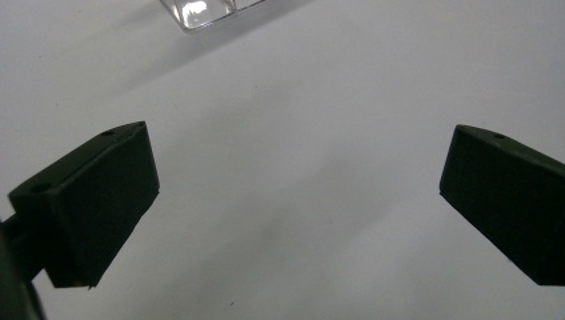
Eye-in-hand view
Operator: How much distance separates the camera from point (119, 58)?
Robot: 21 centimeters.
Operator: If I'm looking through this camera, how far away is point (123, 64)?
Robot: 21 centimeters.
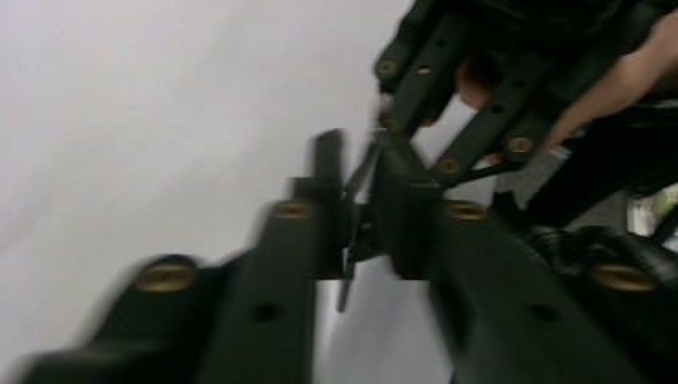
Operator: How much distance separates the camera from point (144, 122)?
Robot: 25 centimeters.
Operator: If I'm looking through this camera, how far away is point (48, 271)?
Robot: 19 centimeters.
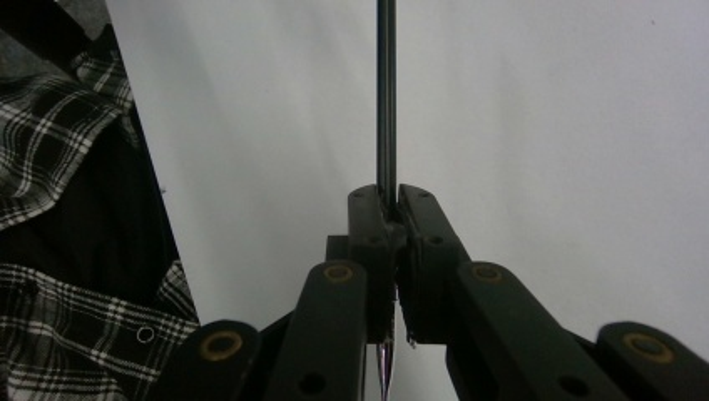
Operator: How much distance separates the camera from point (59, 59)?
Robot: 43 centimeters.
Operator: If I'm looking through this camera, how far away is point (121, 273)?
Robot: 24 centimeters.
